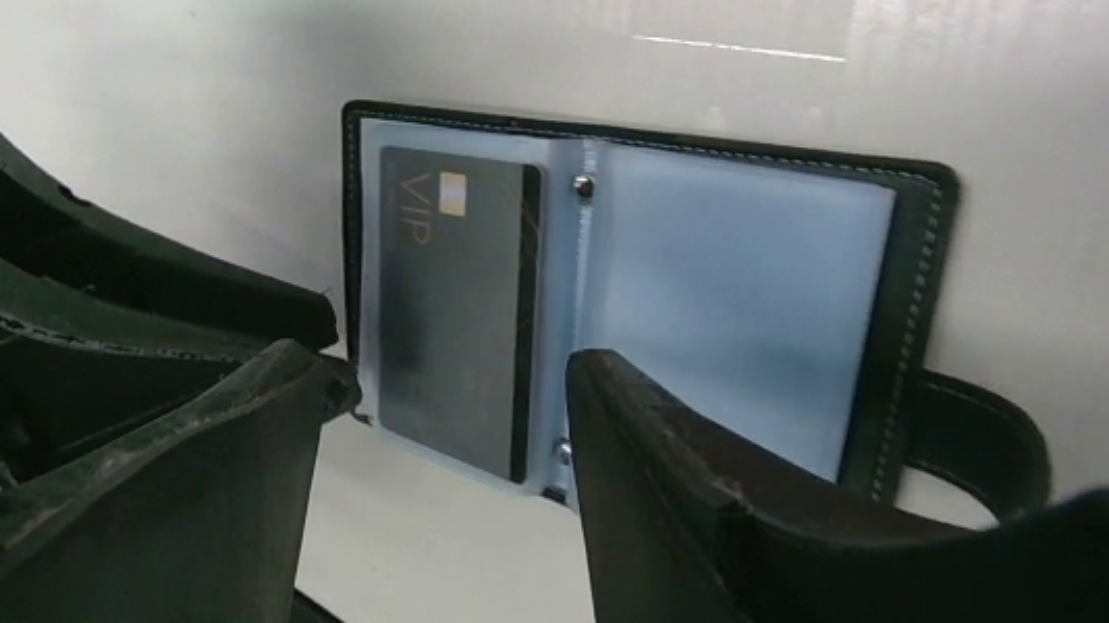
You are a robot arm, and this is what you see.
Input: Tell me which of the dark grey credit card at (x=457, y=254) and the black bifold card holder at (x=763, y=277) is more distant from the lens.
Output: the dark grey credit card
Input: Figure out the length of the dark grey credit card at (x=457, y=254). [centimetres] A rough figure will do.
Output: 9 cm
